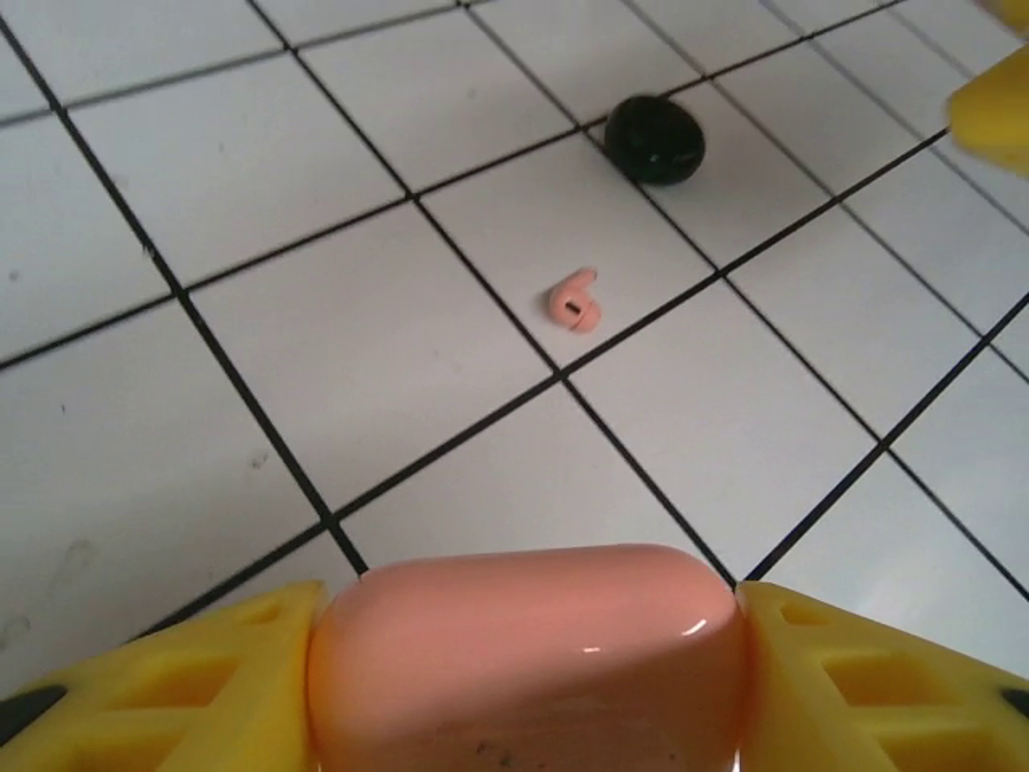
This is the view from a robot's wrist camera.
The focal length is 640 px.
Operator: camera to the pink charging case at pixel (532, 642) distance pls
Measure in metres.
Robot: approx. 0.076 metres
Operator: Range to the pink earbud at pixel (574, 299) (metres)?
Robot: approx. 0.246 metres
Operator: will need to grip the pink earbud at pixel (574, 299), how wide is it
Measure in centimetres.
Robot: approx. 2.0 centimetres
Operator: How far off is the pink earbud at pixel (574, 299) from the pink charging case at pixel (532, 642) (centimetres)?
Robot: approx. 18.3 centimetres
